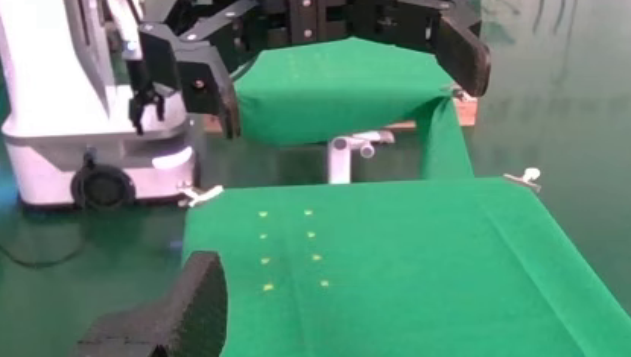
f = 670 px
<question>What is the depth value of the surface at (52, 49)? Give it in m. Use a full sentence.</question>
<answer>The surface at (52, 49) has a depth from the camera of 1.930 metres.</answer>
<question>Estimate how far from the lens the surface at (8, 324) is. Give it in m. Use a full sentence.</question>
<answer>The range from the camera to the surface at (8, 324) is 1.644 metres.</answer>
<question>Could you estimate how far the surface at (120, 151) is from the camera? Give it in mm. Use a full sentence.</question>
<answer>Seen from the camera, the surface at (120, 151) lies at a depth of 2062 millimetres.</answer>
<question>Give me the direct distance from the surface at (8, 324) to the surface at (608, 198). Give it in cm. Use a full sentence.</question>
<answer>A straight line from the surface at (8, 324) to the surface at (608, 198) would be 177.8 centimetres long.</answer>
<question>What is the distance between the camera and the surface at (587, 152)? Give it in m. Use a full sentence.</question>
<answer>The z-distance from the camera to the surface at (587, 152) is 2.380 metres.</answer>
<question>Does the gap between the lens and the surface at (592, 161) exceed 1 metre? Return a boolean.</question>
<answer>true</answer>
